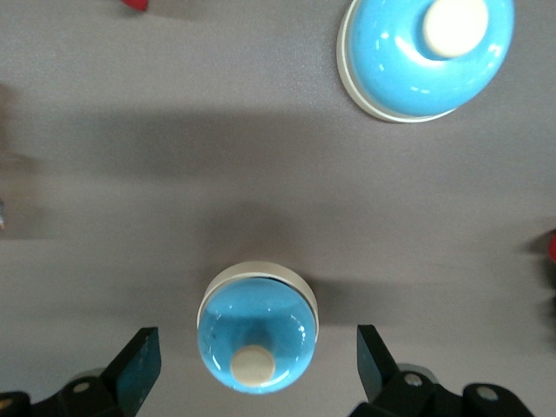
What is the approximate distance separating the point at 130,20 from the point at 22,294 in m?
0.156

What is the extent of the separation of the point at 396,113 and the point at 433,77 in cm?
2.0

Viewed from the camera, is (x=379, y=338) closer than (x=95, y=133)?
Yes

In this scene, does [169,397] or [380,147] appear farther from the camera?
[169,397]

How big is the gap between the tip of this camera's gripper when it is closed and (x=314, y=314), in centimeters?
3.2

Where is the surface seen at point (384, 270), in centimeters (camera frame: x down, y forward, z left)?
(3.2, 17.6, -5.5)

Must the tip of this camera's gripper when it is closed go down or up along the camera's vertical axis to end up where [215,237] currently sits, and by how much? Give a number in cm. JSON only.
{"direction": "up", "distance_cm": 4.5}

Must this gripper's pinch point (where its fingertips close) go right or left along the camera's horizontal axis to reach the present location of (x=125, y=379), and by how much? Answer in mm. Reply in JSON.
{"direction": "left", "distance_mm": 43}

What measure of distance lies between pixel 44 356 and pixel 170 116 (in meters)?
0.160

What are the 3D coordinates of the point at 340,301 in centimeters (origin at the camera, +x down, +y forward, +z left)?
(4.9, 18.2, -3.2)

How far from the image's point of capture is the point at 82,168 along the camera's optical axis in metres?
0.164

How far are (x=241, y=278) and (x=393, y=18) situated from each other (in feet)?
0.415

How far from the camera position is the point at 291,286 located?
168mm

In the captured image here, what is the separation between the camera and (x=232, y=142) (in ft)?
0.521

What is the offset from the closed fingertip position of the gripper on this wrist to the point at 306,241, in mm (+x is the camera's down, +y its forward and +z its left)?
(-43, 9, -24)

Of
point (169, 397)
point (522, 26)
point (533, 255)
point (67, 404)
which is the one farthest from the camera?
point (169, 397)

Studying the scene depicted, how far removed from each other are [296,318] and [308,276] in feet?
0.098

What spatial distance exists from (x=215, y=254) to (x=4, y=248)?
0.367 ft

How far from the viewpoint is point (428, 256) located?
0.172 m

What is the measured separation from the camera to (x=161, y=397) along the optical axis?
0.661ft

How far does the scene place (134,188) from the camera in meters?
0.166

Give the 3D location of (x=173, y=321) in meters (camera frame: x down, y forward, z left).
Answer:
(0.062, 0.187, 0.060)

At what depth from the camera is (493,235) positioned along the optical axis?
168 mm

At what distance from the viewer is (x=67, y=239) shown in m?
0.174

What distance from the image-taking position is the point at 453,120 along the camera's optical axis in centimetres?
15.4

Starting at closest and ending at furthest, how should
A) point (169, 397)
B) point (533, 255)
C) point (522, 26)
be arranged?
1. point (522, 26)
2. point (533, 255)
3. point (169, 397)
